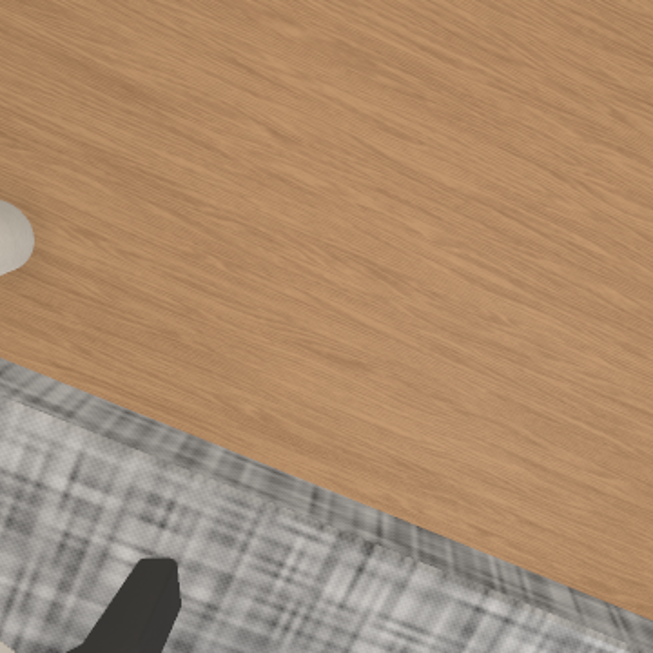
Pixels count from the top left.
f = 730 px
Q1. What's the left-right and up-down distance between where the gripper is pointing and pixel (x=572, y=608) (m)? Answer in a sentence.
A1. Jog 0.067 meters to the right and 0.109 meters down.

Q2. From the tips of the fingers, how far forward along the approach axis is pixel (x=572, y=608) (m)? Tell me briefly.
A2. About 0.127 meters.

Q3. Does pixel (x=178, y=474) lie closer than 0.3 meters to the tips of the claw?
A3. Yes.

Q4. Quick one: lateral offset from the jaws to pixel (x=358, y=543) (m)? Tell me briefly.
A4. Approximately 0.020 meters to the left.

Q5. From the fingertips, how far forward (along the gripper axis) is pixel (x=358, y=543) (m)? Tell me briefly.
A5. 0.116 meters more.

